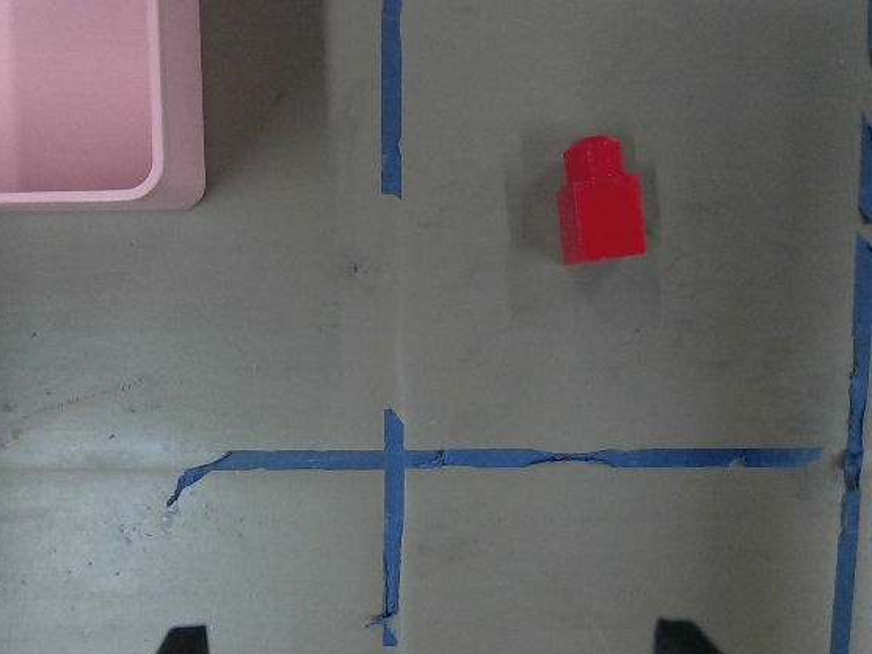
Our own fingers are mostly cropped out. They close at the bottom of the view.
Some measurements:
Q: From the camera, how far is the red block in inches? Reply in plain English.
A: Depth: 13.1 inches.
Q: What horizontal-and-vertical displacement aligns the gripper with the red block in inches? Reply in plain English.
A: Approximately 3.6 inches right and 4.4 inches up.
